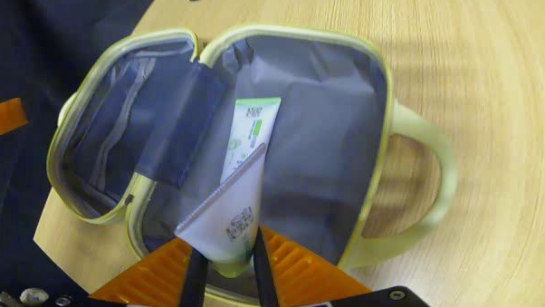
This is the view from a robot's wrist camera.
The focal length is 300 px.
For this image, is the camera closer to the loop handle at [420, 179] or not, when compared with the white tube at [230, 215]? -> no
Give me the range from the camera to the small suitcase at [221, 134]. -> roughly 32.8 centimeters
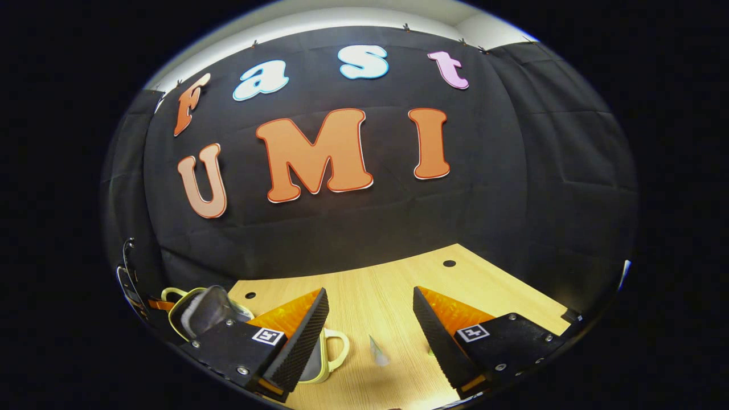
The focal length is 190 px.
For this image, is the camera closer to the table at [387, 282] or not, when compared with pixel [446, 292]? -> no
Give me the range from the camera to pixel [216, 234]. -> roughly 56.1 centimeters
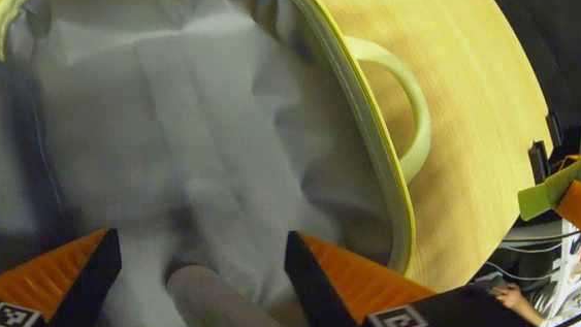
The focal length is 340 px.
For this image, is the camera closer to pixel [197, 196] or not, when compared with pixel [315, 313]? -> no
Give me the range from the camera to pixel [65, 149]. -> roughly 19.2 centimeters
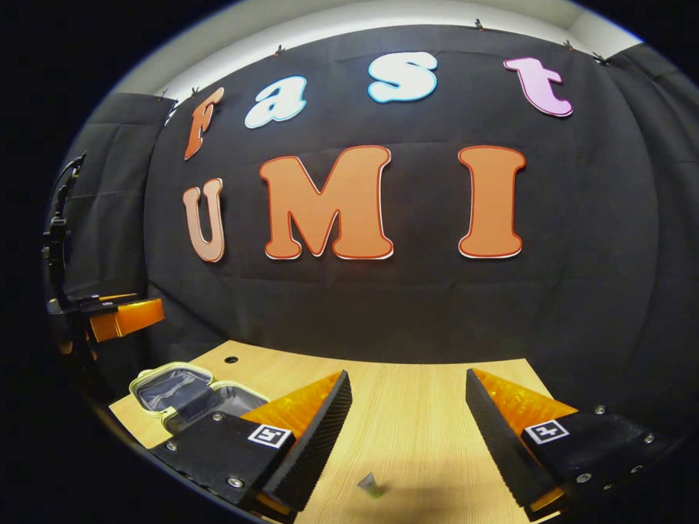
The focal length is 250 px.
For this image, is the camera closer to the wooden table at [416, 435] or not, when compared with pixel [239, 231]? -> yes
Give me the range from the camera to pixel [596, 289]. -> roughly 41.3 centimeters
